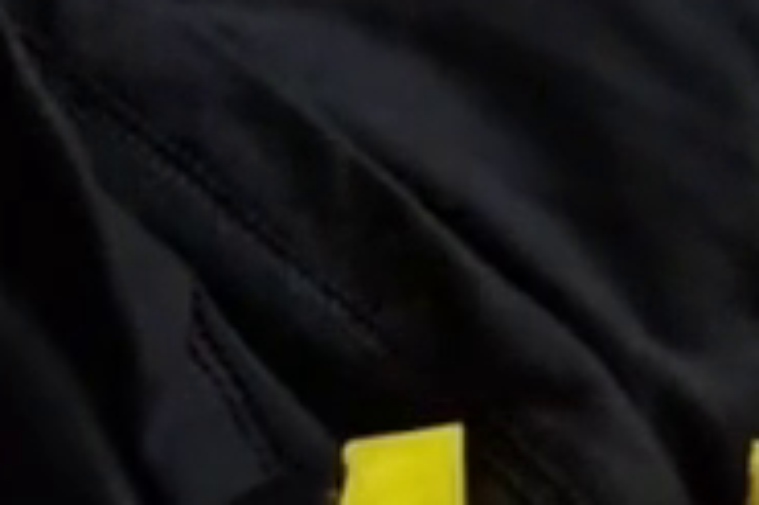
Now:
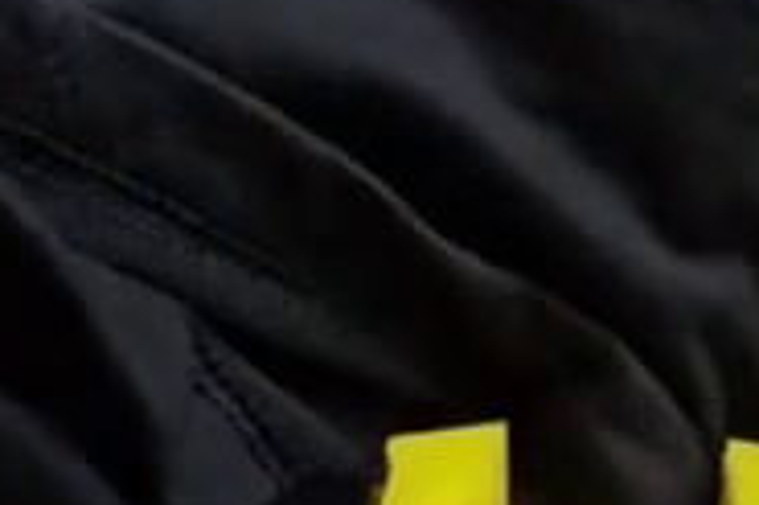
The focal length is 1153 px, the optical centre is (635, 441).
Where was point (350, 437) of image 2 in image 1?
[324, 428]
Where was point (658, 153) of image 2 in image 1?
[638, 261]
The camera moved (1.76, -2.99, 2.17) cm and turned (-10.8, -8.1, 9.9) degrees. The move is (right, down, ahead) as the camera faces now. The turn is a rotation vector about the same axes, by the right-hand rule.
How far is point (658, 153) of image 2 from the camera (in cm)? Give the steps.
Same point in image 1: (638, 261)
Lens distortion: small
Without the rotation = (638, 261) rotated by (10.8, 8.1, -9.9) degrees = (753, 15)
Shift in y = 15 − 153 = -138 px
Pixels from centre = 15 − 441 = -426 px
Depth = (focal length × move down − pixels from centre × move ahead) / shift = (1153 × (-2.99) − (-426) × 2.17) / (-138) = (-3447.47 − (-924.42)) / (-138) = -2523.05 / (-138) = 18.3 cm
